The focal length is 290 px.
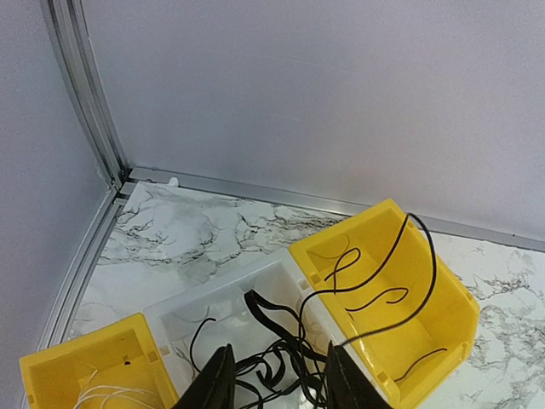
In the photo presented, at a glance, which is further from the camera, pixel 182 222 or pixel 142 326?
pixel 182 222

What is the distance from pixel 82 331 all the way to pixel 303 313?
228 mm

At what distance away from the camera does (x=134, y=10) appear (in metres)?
0.207

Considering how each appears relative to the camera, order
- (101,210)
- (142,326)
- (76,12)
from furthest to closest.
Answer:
(101,210) → (76,12) → (142,326)

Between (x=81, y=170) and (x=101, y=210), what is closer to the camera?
(x=81, y=170)

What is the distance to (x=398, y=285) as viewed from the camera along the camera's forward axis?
0.925 feet

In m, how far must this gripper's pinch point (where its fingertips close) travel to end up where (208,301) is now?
0.127

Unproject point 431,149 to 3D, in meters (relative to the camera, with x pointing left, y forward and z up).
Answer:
(-0.170, 0.284, 0.067)

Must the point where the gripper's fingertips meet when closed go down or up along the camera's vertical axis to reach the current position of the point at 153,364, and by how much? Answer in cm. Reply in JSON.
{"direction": "down", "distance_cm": 5.0}

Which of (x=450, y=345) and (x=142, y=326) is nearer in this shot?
(x=142, y=326)

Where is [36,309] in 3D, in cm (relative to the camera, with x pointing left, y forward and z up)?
(28.9, 24.5, -11.9)

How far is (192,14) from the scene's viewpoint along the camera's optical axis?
21.0cm

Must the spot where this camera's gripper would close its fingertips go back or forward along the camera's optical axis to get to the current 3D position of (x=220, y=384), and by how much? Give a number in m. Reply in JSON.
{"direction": "back", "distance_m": 0.021}

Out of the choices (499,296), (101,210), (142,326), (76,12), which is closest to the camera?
(142,326)

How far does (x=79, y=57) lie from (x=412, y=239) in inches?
15.48

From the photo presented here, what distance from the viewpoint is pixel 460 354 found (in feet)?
0.697

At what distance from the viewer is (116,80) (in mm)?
275

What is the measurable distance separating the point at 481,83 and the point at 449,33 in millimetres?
62

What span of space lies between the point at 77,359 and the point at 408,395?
26.9 cm

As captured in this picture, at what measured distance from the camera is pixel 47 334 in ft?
0.804

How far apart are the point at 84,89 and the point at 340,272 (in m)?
0.359

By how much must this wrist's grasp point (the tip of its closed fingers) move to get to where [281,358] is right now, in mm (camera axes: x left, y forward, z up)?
(-2, 142, -79)

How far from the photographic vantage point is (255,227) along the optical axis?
0.328 metres

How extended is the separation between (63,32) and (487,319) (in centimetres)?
58.5

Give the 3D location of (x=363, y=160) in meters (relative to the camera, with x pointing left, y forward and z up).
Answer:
(-0.098, 0.316, 0.057)

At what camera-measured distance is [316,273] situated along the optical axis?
0.214 meters

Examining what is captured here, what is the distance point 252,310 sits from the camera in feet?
0.684
